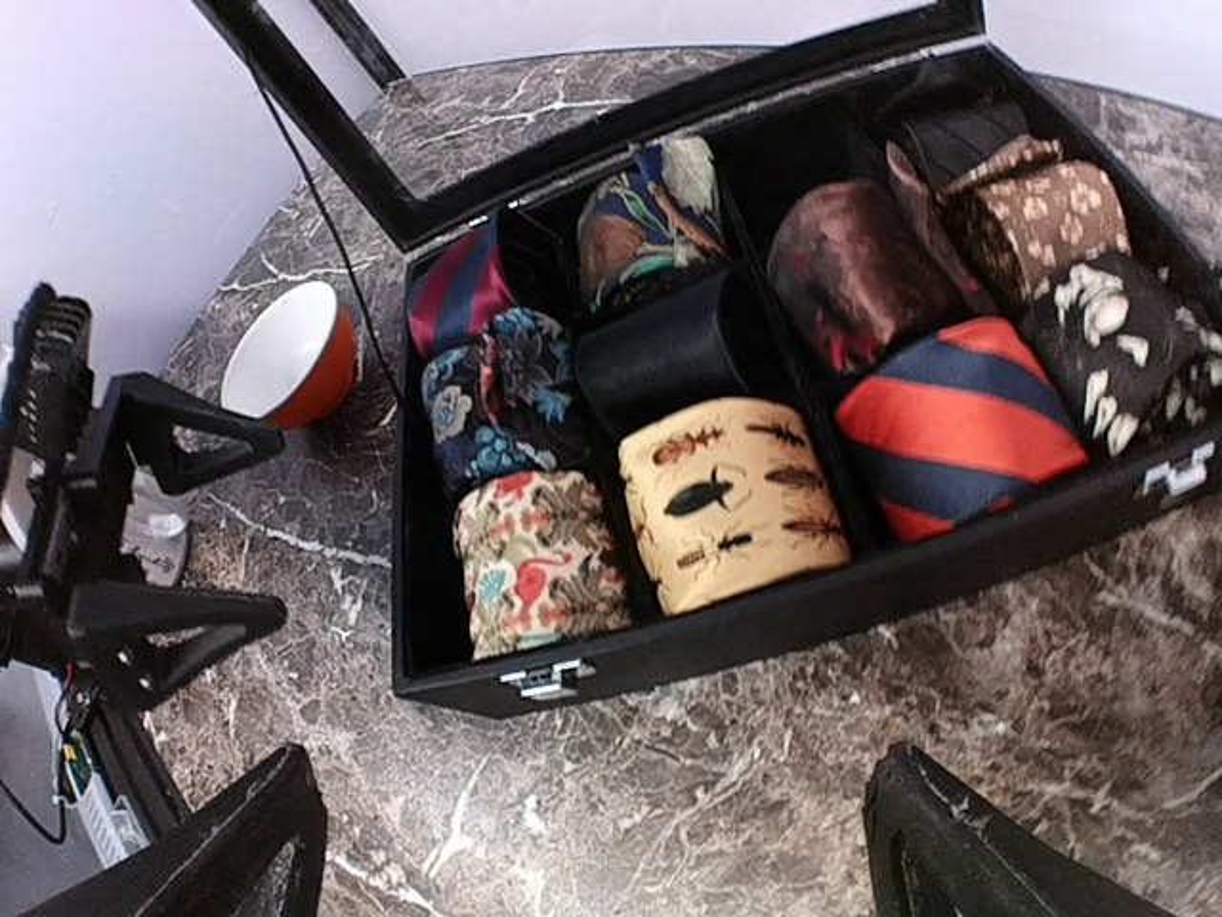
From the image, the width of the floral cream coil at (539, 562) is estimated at two inches.
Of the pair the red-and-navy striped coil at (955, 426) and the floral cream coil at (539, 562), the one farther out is the floral cream coil.
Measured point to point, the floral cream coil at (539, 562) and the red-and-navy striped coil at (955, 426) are six inches apart.
